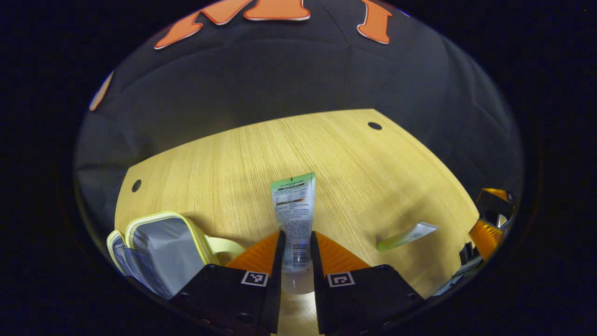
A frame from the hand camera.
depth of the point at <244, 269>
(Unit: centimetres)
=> 7.4 centimetres
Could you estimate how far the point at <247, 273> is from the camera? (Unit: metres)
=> 0.064 metres
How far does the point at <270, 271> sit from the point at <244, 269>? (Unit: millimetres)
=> 17 millimetres
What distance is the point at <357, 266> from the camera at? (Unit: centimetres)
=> 7.7 centimetres
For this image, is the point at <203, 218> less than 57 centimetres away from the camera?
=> yes
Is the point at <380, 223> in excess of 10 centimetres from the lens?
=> yes
